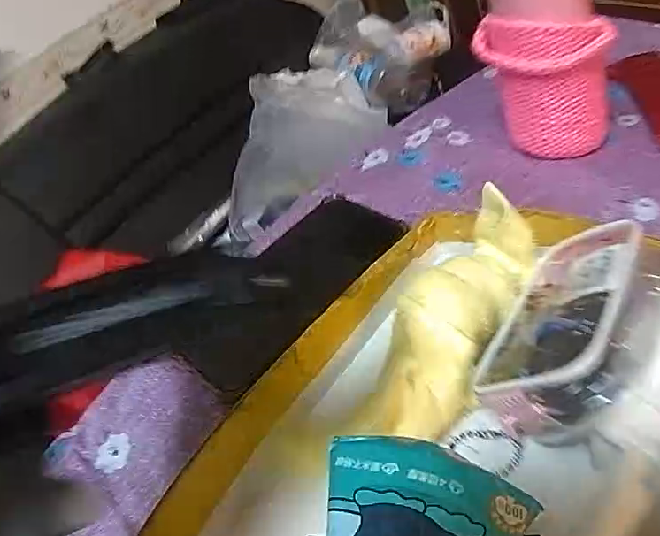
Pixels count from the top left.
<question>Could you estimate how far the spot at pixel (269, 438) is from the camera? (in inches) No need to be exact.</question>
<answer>10 in</answer>
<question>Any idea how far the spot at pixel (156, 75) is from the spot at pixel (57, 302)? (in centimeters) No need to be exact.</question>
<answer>115 cm</answer>
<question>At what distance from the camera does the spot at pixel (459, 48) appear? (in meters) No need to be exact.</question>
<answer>1.17 m</answer>
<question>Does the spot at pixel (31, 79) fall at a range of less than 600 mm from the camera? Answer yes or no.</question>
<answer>no</answer>
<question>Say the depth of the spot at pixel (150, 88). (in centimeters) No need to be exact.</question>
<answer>111 cm</answer>
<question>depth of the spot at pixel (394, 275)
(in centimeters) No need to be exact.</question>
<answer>30 cm</answer>
